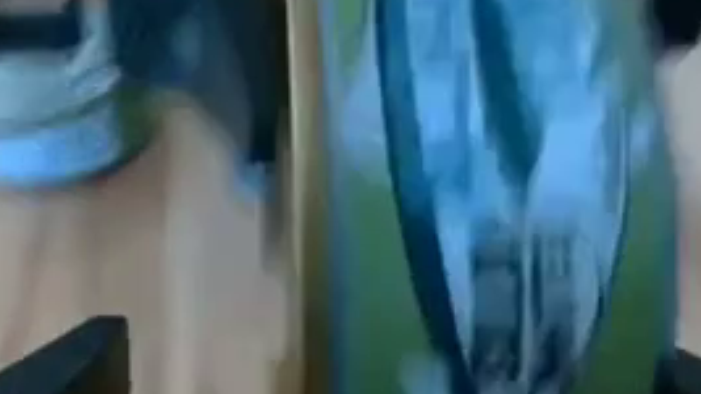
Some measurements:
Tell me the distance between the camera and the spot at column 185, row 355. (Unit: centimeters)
25.3
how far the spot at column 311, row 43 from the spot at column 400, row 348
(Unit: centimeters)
2.9
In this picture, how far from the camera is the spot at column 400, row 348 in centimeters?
7.6
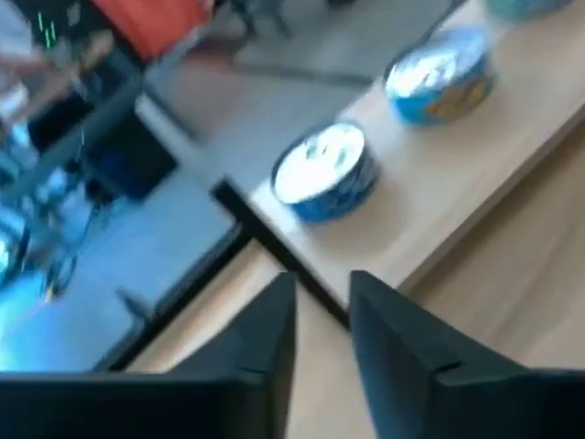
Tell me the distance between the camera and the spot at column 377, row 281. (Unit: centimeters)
9.8
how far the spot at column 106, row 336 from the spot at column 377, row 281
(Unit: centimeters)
217.5
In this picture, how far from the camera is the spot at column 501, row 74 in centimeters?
33.8
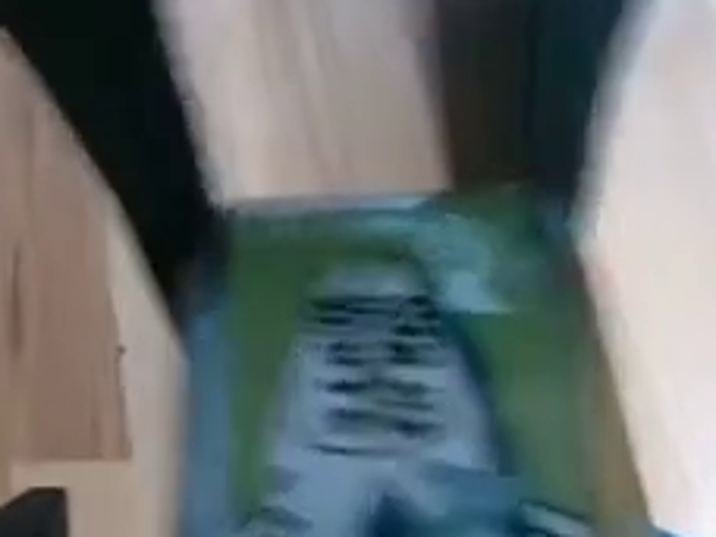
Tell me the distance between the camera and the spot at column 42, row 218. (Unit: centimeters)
23.4
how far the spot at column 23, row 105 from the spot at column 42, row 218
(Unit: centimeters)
3.0
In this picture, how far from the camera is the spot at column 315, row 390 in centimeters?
8.3
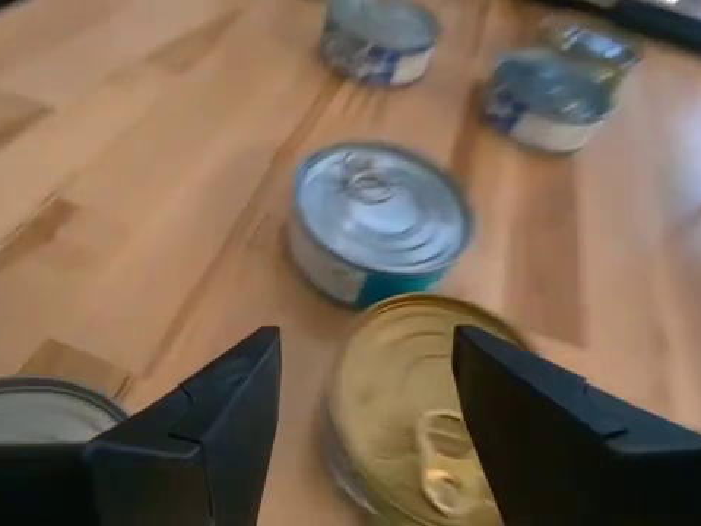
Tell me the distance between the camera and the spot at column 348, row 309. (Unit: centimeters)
21.7
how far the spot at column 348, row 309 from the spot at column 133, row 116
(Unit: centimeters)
17.0
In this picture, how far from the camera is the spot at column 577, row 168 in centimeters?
33.2
